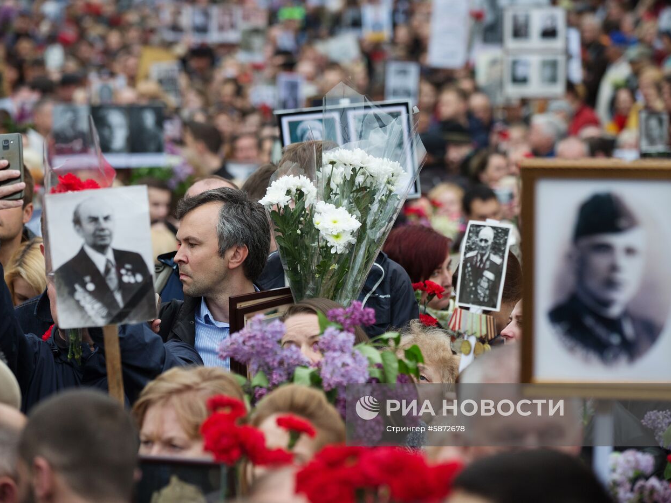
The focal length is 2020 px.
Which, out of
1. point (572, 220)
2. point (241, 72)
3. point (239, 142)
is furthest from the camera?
point (241, 72)

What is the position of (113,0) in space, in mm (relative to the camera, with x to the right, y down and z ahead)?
(-5217, -5907, 47433)

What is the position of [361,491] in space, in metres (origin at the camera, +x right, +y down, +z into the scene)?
(0.06, 0.55, 4.62)

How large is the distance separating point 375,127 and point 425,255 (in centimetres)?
267

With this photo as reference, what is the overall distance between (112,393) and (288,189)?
5.41ft

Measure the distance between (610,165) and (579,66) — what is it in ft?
78.2

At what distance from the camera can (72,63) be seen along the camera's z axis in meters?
33.4

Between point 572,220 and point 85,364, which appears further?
point 85,364

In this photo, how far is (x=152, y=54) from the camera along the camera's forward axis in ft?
101

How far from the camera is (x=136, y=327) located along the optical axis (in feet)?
23.4

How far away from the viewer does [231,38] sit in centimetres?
3695

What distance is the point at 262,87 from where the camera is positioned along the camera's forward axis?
101 ft

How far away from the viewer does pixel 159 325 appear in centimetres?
891

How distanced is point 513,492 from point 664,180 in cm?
106

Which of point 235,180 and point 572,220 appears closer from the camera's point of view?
point 572,220

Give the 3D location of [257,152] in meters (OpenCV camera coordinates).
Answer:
(-0.84, -1.06, 21.49)

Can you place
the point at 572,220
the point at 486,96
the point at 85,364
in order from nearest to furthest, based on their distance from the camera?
the point at 572,220 < the point at 85,364 < the point at 486,96

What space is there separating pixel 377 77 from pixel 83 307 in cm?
2666

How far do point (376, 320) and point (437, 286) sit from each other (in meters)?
0.92

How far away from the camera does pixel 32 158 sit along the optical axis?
49.8 ft

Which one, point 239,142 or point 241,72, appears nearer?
point 239,142

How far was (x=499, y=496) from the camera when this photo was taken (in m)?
4.19

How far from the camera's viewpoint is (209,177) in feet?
37.8
